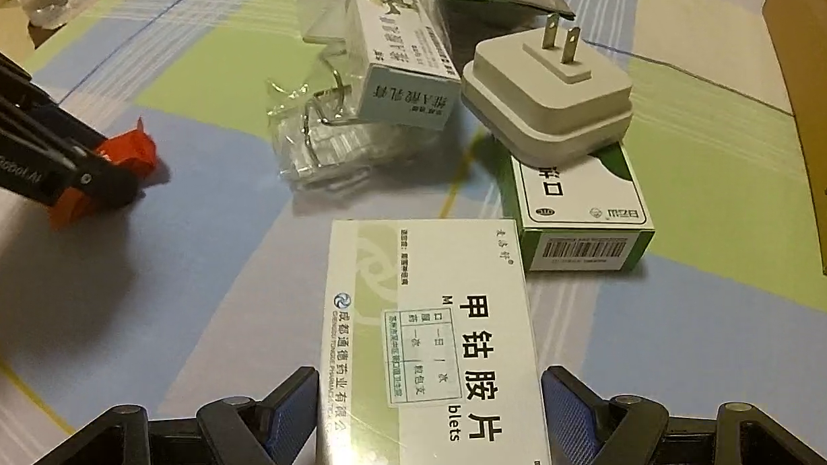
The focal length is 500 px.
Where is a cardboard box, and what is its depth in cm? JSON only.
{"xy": [432, 422], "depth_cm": 11.7}
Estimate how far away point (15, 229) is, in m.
0.210
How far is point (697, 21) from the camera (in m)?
0.353
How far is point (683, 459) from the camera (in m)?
0.079
